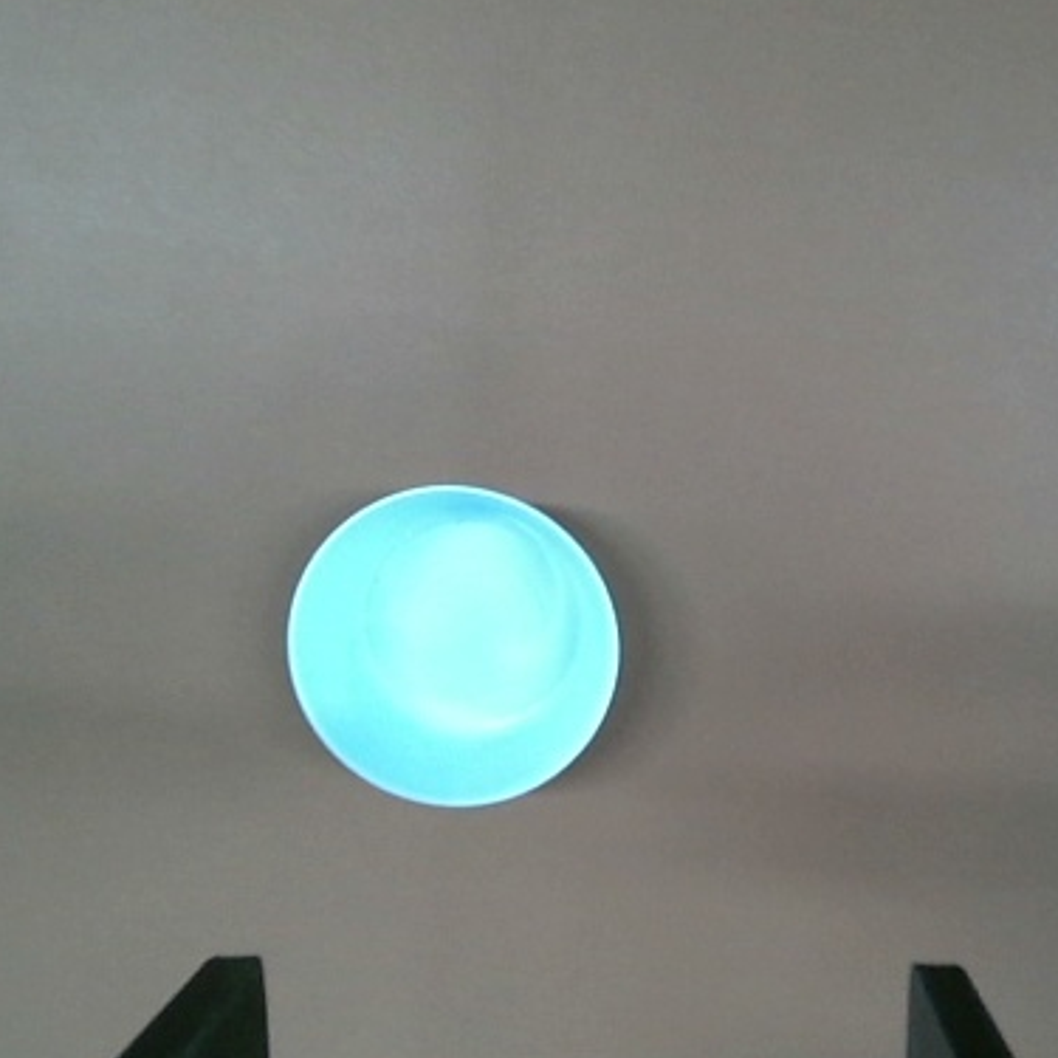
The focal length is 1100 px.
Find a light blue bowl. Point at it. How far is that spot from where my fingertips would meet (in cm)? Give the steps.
Where the fingertips would meet: at (598, 988), depth ≈ 16.4 cm
Light blue bowl: at (452, 630), depth ≈ 43.7 cm
Ahead = object depth − fingertip depth = 43.7 − 16.4 = 27.3 cm
Right of the fingertips ≈ -7.6 cm
Down from the fingertips ≈ -4.4 cm
Straight-line distance = √(ahead² + right² + down²) = √(27.3² + (-7.6)² + (-4.4)²) = 28.7 cm
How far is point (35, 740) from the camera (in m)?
0.445
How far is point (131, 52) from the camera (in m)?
0.397
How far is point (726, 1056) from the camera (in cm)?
47.5
